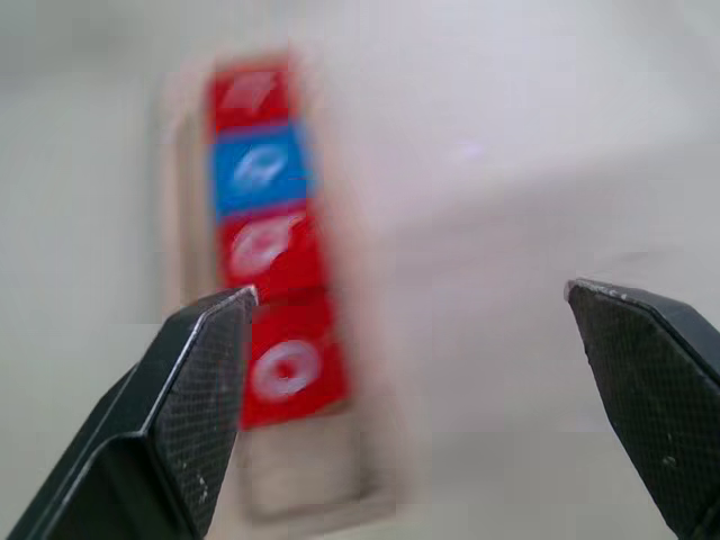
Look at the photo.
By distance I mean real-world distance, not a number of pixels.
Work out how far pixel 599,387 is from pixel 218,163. 0.126 m
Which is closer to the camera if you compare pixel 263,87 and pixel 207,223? pixel 207,223
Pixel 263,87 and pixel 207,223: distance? 0.059 m
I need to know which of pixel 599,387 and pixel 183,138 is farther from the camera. pixel 183,138
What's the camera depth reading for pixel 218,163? 0.147 m
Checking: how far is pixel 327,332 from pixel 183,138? 0.089 m
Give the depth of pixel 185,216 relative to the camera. 0.143 m
